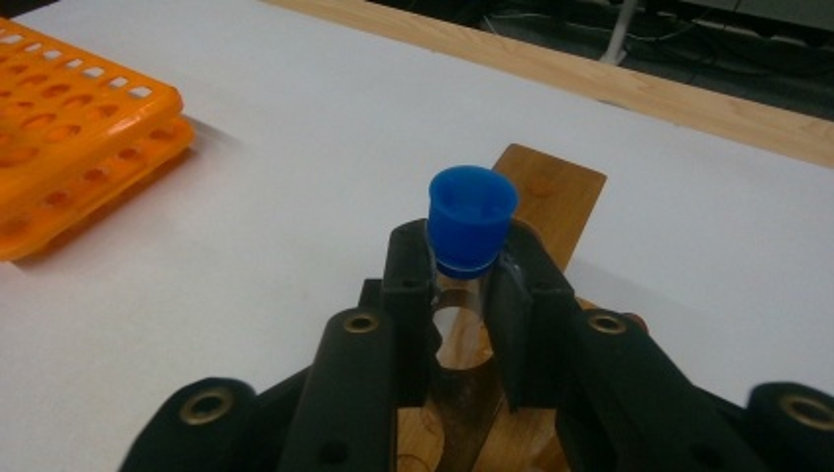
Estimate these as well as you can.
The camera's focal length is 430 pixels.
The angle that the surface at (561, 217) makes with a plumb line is 87 deg.
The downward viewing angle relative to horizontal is 50 deg.
